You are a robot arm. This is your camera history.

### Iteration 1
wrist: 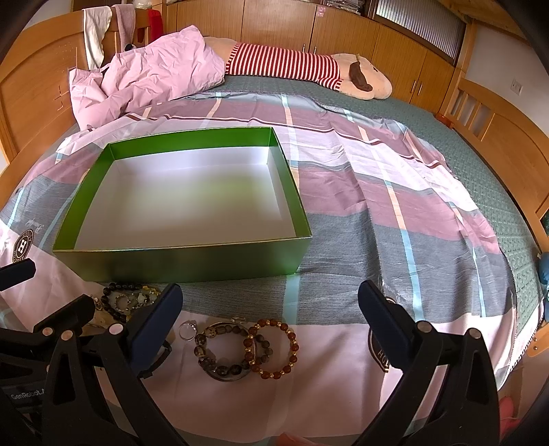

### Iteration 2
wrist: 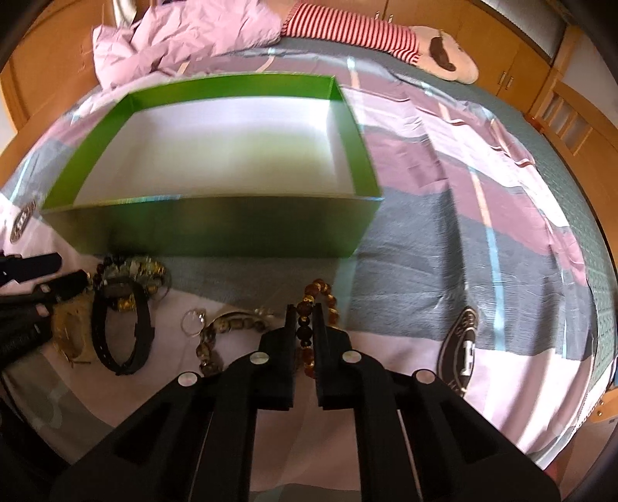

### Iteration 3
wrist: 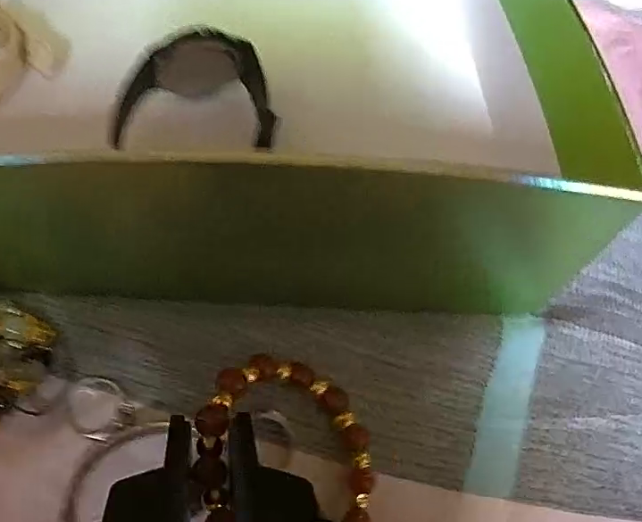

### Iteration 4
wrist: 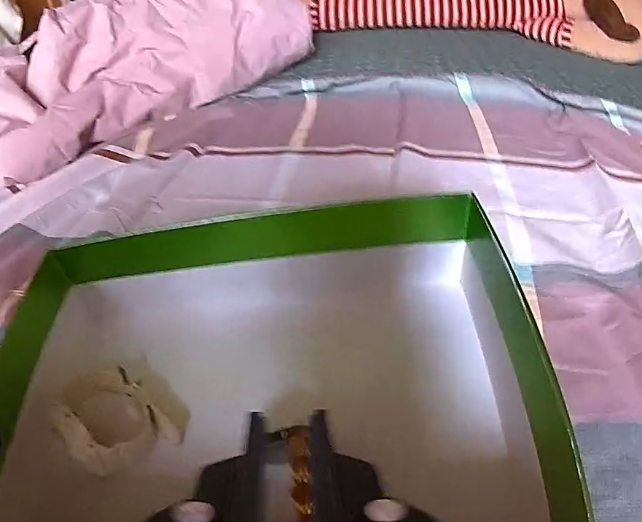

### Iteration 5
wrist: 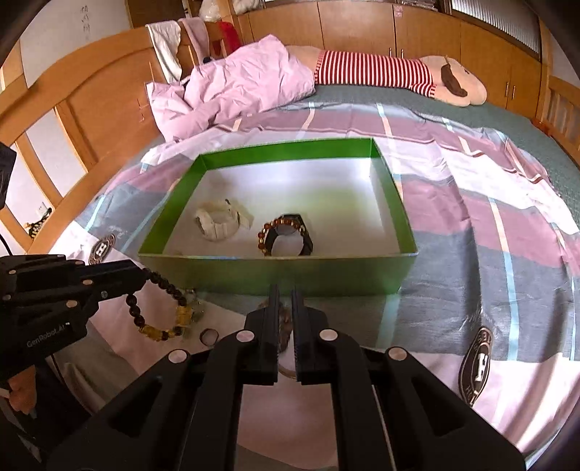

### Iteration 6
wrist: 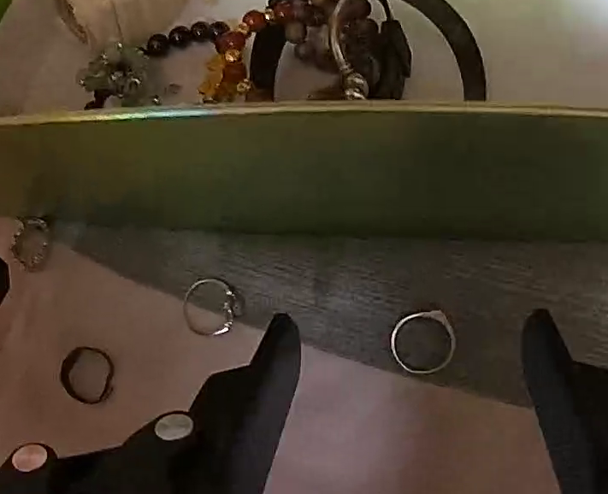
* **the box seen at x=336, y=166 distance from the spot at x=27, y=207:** 13.2 centimeters
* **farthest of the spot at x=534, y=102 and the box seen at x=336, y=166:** the spot at x=534, y=102
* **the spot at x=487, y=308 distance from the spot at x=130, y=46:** 16.4 centimeters
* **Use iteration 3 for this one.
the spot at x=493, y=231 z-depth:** 12.3 centimeters
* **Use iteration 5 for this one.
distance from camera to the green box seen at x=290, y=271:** 18.5 centimeters
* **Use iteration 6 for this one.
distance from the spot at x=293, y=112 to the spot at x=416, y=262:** 7.4 centimeters
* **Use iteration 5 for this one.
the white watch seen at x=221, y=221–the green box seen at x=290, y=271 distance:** 14.7 centimeters
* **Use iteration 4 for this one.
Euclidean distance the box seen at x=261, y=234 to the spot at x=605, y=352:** 22.4 centimeters
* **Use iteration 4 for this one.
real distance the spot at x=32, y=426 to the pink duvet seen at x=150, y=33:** 53.1 centimeters
